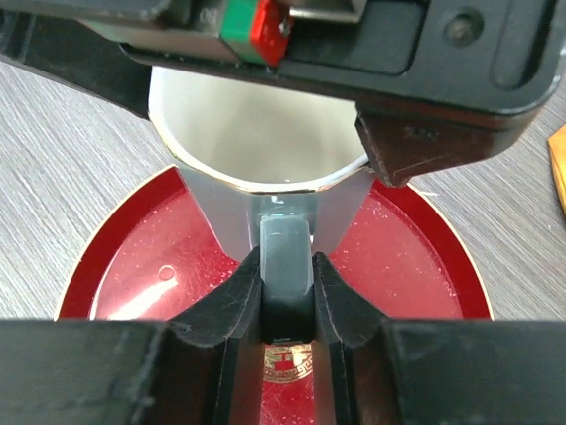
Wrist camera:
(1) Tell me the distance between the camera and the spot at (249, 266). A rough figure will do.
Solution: In this image, the depth of the spot at (249, 266) is roughly 12cm.
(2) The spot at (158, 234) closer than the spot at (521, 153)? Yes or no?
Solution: yes
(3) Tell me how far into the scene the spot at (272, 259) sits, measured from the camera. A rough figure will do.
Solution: The camera is separated from the spot at (272, 259) by 11cm.
